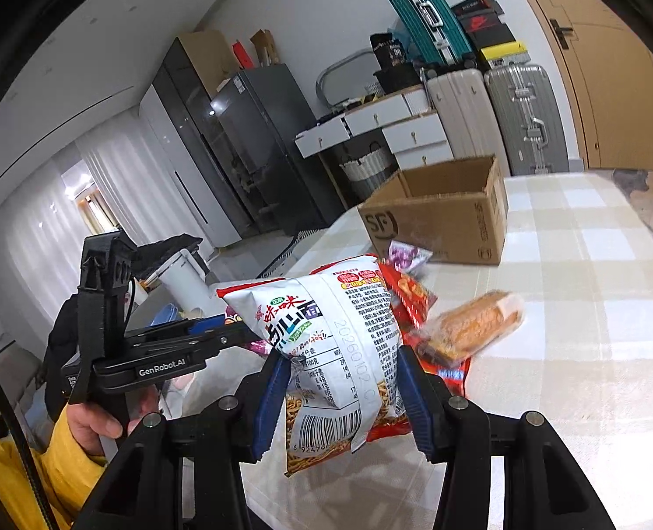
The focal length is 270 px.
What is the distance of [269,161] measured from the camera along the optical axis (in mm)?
2206

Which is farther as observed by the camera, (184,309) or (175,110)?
(175,110)

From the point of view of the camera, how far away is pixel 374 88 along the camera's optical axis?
1533 mm

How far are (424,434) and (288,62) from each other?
2753mm

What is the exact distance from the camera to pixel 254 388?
83 millimetres

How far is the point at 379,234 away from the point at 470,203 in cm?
17.2

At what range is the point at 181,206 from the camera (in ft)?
11.199

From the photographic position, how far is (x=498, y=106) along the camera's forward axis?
3.428ft

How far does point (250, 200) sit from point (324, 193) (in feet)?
3.229

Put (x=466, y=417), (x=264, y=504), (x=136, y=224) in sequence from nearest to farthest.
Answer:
(x=466, y=417)
(x=264, y=504)
(x=136, y=224)

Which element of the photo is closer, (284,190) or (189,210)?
(284,190)

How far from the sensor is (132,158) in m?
2.847

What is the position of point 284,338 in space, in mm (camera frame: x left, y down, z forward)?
(17, 29, 102)

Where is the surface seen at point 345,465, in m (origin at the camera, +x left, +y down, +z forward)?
(-0.016, 0.192, 0.205)

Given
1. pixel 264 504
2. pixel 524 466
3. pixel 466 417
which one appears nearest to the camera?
pixel 524 466

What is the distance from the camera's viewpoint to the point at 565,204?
34.4 cm

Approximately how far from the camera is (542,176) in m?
0.462

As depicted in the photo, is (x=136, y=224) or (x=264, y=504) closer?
(x=264, y=504)

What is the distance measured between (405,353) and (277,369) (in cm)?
5.4

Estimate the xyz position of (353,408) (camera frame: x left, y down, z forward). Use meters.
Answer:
(-0.011, 0.060, 0.101)

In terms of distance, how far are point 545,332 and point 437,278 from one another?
0.180 metres

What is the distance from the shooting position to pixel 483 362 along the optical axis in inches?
8.91

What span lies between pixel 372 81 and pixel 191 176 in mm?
2494
